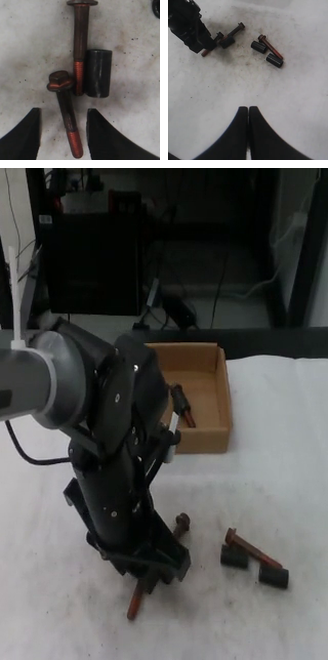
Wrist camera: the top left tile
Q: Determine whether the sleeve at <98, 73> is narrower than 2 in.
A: yes
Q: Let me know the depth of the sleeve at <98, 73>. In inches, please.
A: 4.5
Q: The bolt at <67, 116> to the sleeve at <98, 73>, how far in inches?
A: 1.6
